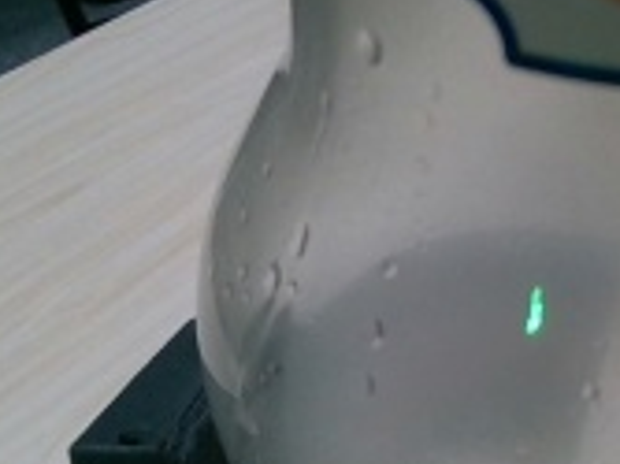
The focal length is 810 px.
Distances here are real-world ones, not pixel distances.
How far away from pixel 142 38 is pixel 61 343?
21.5cm

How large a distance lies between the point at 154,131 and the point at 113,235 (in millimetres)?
72

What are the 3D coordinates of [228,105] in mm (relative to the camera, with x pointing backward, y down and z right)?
(-432, -63, -39)

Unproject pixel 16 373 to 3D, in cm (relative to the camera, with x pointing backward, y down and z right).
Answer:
(-33.0, 5.5, -10.9)

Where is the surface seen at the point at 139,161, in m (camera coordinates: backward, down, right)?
(-0.411, -0.032, -0.078)

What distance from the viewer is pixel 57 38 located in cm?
173.5

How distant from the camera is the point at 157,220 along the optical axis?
378 millimetres

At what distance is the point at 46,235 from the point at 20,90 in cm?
12.0

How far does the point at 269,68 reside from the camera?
450 mm

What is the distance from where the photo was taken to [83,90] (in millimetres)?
460

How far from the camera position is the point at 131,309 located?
34.2cm

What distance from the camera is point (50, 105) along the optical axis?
455 mm

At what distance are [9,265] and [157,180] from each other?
7.3 centimetres

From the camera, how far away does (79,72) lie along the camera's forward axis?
47.4 cm

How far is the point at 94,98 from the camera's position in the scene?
455 millimetres

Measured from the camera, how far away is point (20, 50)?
1.727 metres
